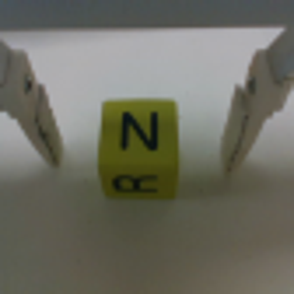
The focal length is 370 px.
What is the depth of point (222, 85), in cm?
21.5
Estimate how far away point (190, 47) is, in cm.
23.3
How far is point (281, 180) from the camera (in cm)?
18.2
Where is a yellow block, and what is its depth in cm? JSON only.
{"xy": [138, 145], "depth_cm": 15.4}
